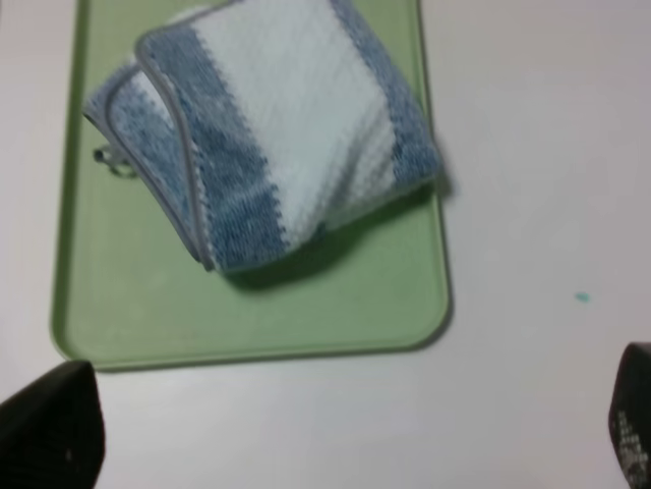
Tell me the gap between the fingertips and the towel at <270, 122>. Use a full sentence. The towel at <270, 122> is located 30.3 centimeters from the end effector's fingertips.
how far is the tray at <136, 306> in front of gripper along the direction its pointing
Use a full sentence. The axial distance from the jaws to the tray at <136, 306> is 28.1 centimeters.
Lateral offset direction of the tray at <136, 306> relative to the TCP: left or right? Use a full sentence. To line up with the tray at <136, 306>, the gripper must shift left.
